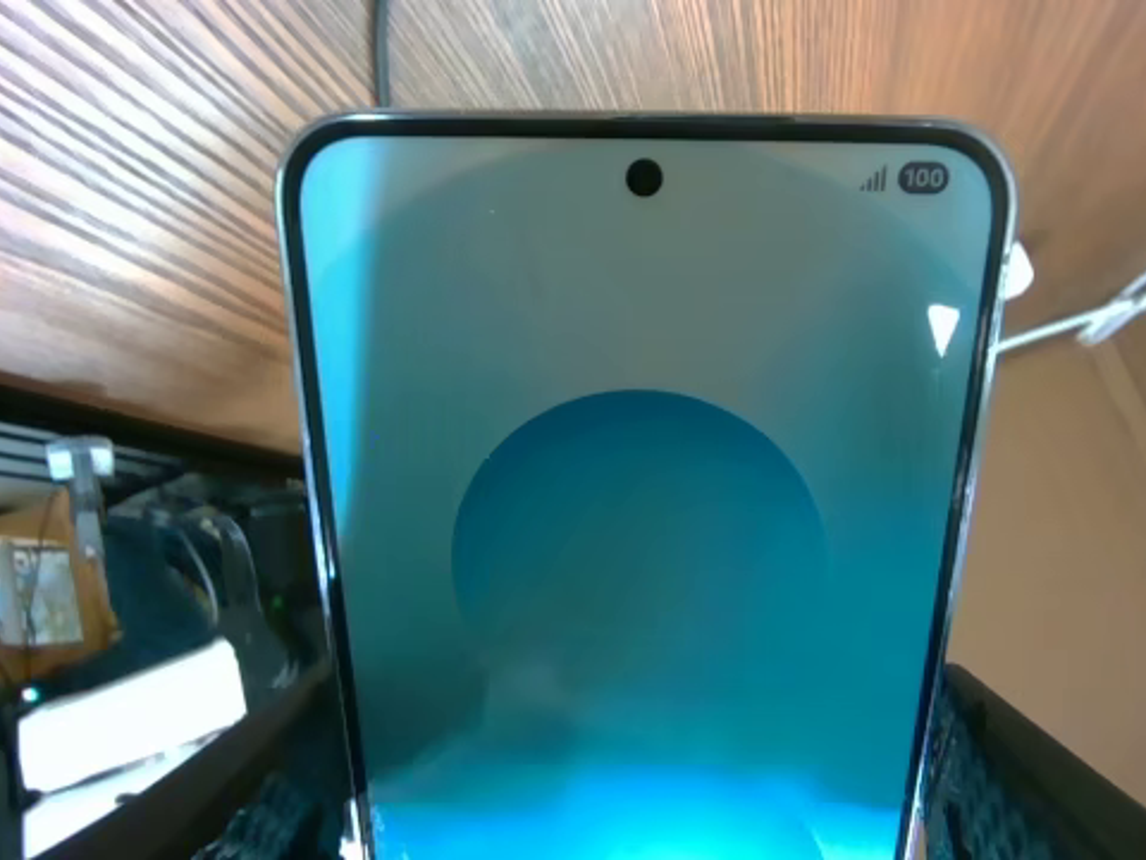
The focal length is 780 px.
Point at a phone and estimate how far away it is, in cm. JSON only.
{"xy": [645, 314], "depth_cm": 7.5}
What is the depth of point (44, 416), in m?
0.355
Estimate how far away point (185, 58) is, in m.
0.213
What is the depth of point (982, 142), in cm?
7.1
